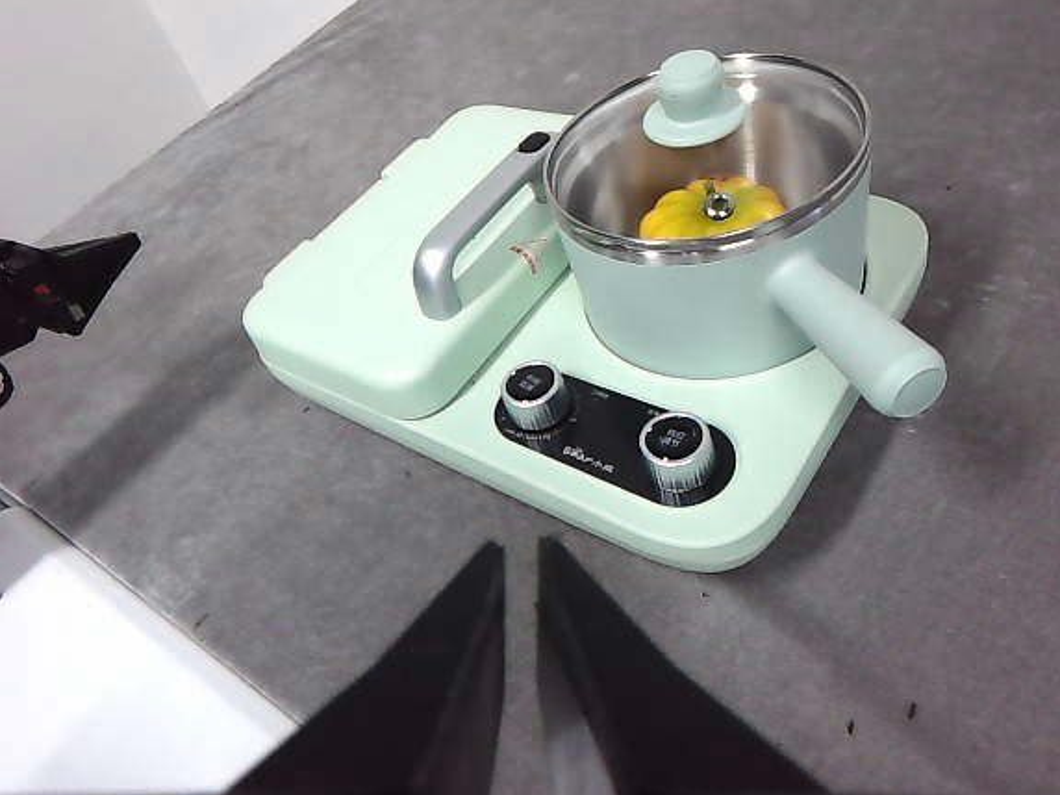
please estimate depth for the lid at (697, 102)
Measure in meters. roughly 0.387 m
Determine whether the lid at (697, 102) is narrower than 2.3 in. no
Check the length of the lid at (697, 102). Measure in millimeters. roughly 156 mm
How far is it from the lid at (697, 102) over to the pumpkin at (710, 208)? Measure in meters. roughly 0.053 m
